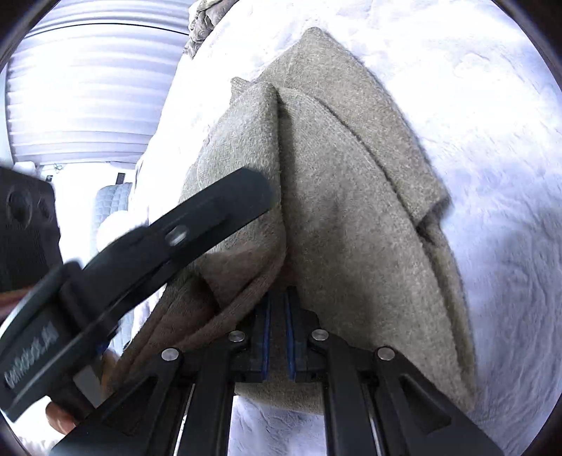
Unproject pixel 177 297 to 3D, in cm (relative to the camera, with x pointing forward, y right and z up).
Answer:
(9.1, -4.6, -2.7)

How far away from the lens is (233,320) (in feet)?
0.308

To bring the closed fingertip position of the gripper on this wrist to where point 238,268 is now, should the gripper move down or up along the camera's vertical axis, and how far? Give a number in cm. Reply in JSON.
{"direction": "up", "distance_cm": 2.2}

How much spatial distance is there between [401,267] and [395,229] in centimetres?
1.8

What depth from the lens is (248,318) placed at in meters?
0.097

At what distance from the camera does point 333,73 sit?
0.117 metres

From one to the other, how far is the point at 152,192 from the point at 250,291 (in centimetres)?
100.1

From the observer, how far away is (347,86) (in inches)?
4.37

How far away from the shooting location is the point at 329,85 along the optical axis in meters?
0.120

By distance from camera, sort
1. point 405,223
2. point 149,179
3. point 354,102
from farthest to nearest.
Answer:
point 149,179 → point 354,102 → point 405,223

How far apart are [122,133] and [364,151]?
2.205 meters

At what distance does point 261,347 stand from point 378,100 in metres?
0.143

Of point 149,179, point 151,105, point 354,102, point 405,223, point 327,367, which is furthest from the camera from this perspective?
point 151,105

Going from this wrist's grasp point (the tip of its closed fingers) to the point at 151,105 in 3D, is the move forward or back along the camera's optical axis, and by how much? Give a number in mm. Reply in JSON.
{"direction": "forward", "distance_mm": 1196}

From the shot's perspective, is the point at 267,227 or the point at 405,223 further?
the point at 267,227

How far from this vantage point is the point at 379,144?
0.097 meters

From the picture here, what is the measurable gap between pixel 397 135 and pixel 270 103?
9.2 cm

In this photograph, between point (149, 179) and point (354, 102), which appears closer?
point (354, 102)

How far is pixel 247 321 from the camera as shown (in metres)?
0.095

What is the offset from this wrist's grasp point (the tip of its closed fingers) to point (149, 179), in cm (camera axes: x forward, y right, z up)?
(93.8, -73.7, 38.2)

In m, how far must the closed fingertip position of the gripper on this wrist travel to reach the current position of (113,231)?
1.464

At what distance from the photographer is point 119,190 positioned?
1440 millimetres

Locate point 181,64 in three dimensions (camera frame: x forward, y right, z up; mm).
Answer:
(816, -526, 968)

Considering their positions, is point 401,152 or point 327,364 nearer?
point 327,364

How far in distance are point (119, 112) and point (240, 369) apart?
208.4 cm

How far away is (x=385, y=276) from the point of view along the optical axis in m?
0.093

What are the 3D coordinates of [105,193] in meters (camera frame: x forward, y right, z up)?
(1.402, -1.459, 0.390)
